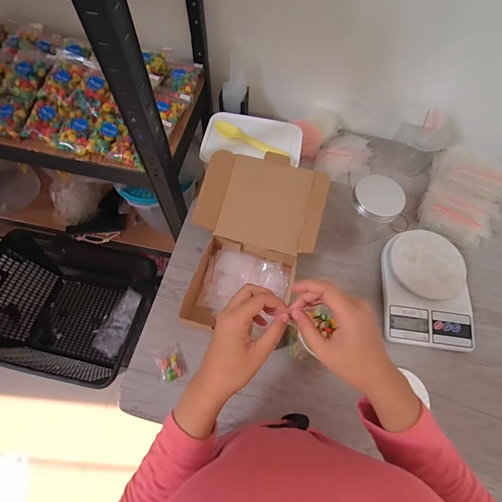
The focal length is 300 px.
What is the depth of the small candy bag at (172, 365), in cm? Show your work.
Opposite edges: (163, 347), (174, 380)
Physical size: about 5.6 cm
Size in pixels = sqrt((174 - 163)^2 + (380 - 347)^2) = 35 px
Distance = focal length * physical size / size in pixels = 300 * 5.6 / 35 = 48.0 cm
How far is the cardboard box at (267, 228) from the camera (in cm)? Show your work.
Opposite edges: (254, 157), (211, 329)
Physical size: about 31.3 cm
Size in pixels = sqrt((254 - 211)^2 + (329 - 157)^2) = 177 px
Distance = focal length * physical size / size in pixels = 300 * 31.3 / 177 = 53.1 cm
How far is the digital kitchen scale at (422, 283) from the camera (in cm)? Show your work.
Opposite edges: (428, 230), (428, 346)
Physical size: about 21.0 cm
Size in pixels = 346 - 230 = 116 px
Distance = focal length * physical size / size in pixels = 300 * 21.0 / 116 = 54.3 cm
